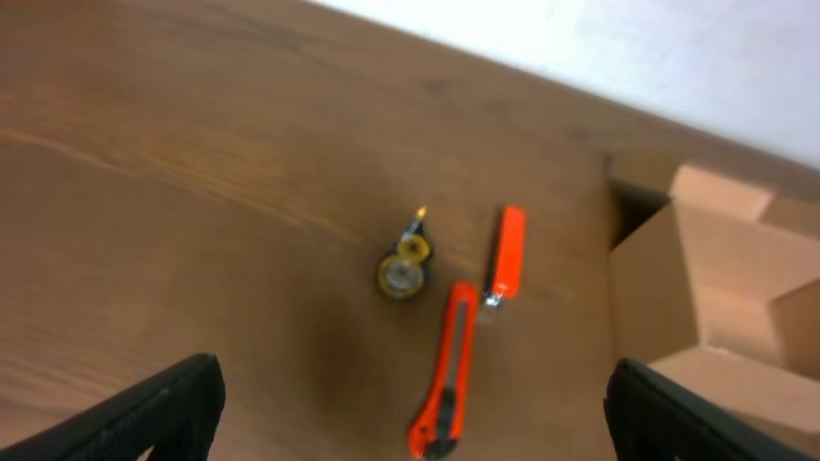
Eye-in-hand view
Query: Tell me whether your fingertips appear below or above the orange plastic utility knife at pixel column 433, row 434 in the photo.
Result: Above.
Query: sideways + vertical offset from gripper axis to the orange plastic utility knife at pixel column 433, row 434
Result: Right 1.5cm and down 19.5cm.
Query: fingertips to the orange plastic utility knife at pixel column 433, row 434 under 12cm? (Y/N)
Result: N.
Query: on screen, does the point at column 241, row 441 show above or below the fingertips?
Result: Below.
